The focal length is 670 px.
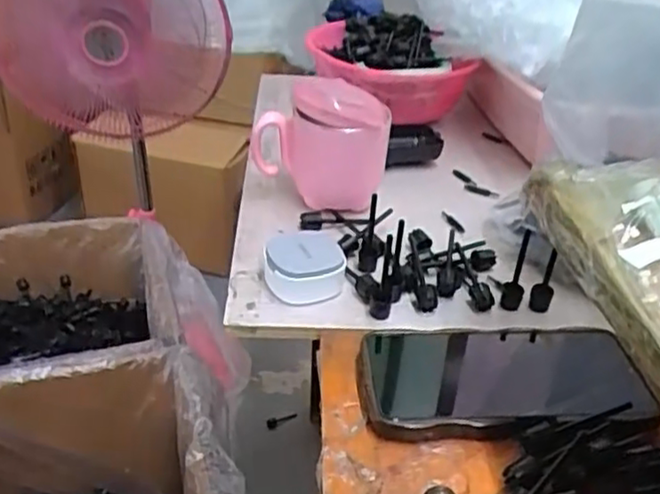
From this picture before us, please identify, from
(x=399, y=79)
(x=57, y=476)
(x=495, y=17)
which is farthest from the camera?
(x=57, y=476)

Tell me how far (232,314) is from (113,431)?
0.408m

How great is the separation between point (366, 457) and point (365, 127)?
257 millimetres

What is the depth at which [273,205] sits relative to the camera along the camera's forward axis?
576 mm

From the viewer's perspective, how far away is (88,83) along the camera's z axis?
3.328 ft

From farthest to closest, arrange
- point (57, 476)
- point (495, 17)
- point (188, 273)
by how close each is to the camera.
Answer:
point (188, 273) > point (57, 476) > point (495, 17)

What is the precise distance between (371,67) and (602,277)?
0.442 meters

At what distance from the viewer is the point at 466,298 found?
0.486 meters

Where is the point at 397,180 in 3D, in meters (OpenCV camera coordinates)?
(0.062, -0.061, 0.618)

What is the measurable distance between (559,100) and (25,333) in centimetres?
81.0

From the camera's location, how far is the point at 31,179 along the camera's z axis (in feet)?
5.708

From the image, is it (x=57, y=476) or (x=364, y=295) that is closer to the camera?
(x=364, y=295)

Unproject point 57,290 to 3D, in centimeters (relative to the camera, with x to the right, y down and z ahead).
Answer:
(-42.2, 6.7, 104.5)

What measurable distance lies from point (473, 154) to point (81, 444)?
550mm

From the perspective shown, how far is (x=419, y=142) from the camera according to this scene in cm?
65.4

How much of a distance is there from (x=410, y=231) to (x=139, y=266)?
2.014 feet

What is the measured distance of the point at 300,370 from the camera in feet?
4.525

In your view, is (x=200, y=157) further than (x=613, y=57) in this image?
Yes

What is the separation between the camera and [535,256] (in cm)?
50.6

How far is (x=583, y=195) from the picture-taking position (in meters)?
0.316

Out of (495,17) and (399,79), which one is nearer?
(495,17)

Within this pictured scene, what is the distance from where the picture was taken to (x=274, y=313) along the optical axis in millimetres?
455

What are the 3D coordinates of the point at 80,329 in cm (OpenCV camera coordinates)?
(-36.3, 12.0, 98.0)
